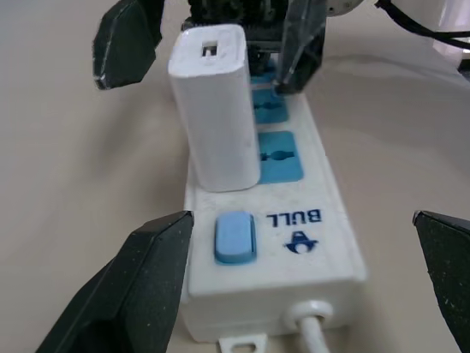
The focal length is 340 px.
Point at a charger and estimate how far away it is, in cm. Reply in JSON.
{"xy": [213, 119], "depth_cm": 10.6}
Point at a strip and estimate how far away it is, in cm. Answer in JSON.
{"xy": [279, 248], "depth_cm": 11.0}
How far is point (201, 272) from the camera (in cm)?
10.4
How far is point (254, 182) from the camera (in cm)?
12.8
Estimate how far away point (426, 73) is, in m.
0.268
